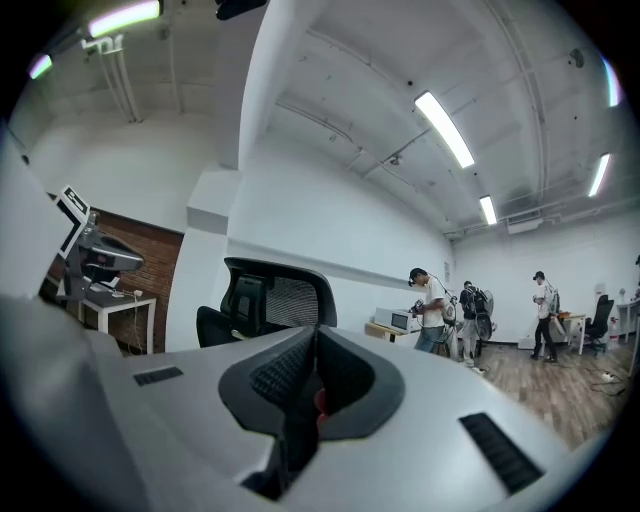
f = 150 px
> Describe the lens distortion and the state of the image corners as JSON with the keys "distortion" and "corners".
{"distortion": "strong fisheye", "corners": "dark"}
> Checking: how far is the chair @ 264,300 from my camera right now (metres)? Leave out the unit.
0.31
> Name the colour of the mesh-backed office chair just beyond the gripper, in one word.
Black
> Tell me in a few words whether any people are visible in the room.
Yes, people are visible.
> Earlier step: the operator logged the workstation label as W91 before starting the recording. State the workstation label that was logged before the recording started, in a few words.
Workstation label W91
